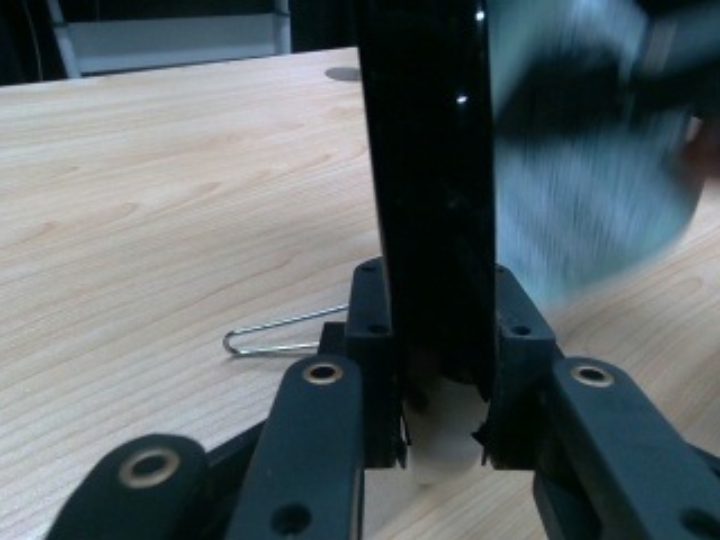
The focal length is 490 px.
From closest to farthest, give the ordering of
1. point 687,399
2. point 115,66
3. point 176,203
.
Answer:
1. point 687,399
2. point 176,203
3. point 115,66

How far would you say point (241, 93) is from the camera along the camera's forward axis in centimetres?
44.4

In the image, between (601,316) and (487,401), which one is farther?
(601,316)

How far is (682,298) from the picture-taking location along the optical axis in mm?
250

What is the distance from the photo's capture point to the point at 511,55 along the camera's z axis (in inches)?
4.81

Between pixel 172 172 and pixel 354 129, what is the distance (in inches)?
5.79

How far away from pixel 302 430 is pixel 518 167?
103mm

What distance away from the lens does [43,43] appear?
1.528 m

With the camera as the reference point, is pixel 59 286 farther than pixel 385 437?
Yes

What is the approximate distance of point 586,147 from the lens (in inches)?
5.00

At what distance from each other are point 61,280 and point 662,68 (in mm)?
249

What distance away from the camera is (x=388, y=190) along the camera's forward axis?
67 mm

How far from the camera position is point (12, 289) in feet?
0.747

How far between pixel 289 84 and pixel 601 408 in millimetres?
463

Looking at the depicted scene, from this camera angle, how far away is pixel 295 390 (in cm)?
7.0

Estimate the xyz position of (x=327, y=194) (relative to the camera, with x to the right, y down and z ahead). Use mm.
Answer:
(-20, -48, 311)

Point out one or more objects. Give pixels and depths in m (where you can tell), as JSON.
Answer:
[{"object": "dish", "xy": [428, 169], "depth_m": 0.065}, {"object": "bent metal wire", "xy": [280, 334]}, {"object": "cloth", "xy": [588, 212], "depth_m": 0.130}]

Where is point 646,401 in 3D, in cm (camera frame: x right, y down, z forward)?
(4.0, 1.8, 6.5)
